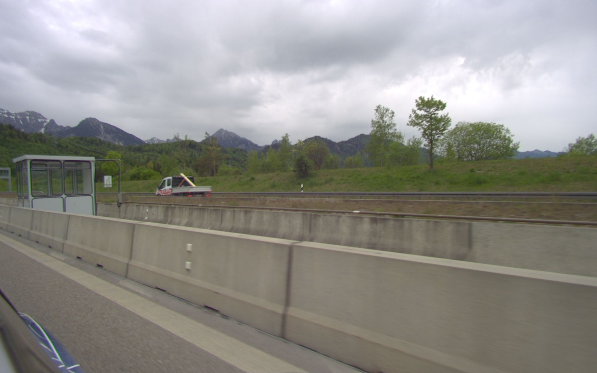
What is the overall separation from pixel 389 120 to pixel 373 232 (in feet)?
117

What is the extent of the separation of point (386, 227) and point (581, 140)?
34.9m

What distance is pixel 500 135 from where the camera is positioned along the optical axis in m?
33.4

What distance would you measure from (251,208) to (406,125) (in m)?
23.4

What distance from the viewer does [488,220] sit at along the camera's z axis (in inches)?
226

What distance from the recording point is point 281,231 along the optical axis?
26.6 ft

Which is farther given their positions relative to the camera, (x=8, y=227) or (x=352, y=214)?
(x=8, y=227)

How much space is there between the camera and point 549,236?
15.7 ft

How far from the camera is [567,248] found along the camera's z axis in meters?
4.65

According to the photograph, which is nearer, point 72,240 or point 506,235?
point 506,235

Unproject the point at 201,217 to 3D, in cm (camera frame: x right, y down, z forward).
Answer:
(-313, 104, 1049)

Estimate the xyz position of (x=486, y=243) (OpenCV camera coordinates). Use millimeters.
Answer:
(3268, 963, 5270)

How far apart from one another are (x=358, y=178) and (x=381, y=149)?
868 centimetres

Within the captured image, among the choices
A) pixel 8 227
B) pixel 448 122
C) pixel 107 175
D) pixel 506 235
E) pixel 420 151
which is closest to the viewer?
pixel 506 235

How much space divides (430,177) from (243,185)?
22110 mm

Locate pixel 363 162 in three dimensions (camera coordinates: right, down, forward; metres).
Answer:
(8.88, -2.80, 39.57)

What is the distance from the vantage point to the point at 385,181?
28037 mm

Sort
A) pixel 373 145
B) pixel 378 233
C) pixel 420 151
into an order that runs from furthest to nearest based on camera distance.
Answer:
1. pixel 373 145
2. pixel 420 151
3. pixel 378 233

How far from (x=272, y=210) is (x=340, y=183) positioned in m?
22.6

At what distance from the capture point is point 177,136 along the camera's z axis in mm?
49114

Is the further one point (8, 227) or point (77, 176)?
point (77, 176)

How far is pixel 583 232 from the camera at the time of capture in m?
4.56

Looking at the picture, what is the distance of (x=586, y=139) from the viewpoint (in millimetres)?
29383
